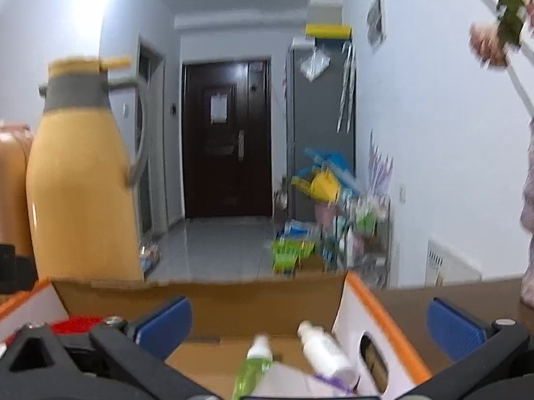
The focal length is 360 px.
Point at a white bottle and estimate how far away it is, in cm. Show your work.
Location: (324, 353)
Opposite edges: (311, 367), (339, 346)
Apparent size = sqrt((339 - 311)^2 + (367 - 346)^2) = 35 px
Real size: about 2.9 cm
Depth = focal length * real size / apparent size = 360 * 2.9 / 35 = 29.8 cm
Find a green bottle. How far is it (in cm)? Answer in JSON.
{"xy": [262, 353], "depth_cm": 28.6}
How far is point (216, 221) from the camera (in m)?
4.72
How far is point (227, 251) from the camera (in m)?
3.43
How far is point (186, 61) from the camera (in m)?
4.30
